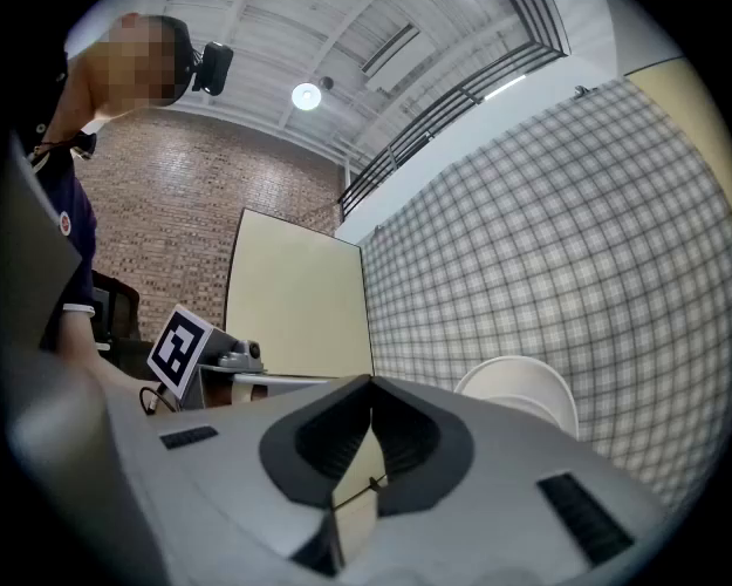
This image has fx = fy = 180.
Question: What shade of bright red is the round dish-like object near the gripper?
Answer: It's white, not red

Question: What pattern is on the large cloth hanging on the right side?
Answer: Plaid checks

Question: i need the depth for point [257, 147]
Answer: 2507 millimeters

Question: From the camera's viewpoint, is point [505, 360] closer in than the spot at [521, 386]?
Answer: no

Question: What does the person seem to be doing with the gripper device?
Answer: Holding it over a white round object, perhaps to pick something up

